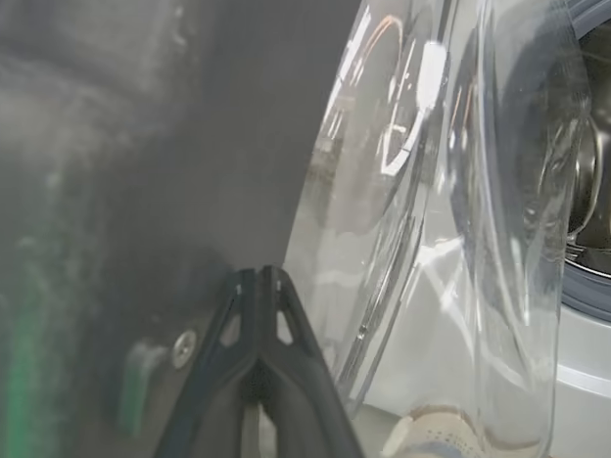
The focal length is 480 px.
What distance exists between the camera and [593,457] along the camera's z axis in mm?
524

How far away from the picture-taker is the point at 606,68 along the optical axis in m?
0.624

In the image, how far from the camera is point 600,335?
48.3 centimetres

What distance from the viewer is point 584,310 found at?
477 millimetres

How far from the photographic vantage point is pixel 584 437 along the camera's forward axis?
1.699ft

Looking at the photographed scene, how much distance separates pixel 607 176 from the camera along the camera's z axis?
2.277ft

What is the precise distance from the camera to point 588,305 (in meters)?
0.474
